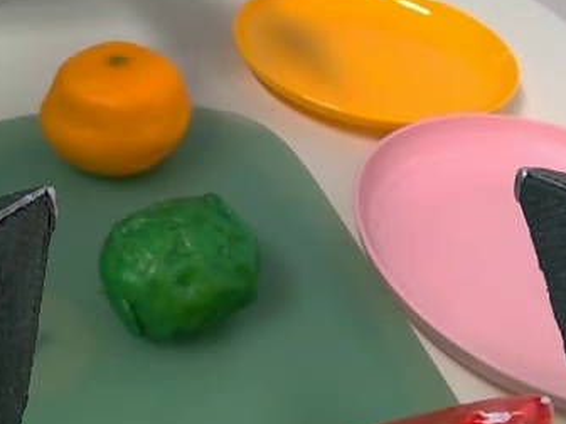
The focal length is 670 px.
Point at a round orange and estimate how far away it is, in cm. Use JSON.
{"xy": [117, 110], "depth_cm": 30.5}
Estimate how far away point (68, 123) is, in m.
0.311
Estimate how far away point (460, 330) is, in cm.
28.3
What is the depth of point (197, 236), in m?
0.251
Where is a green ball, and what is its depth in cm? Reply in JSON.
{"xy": [181, 261], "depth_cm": 24.5}
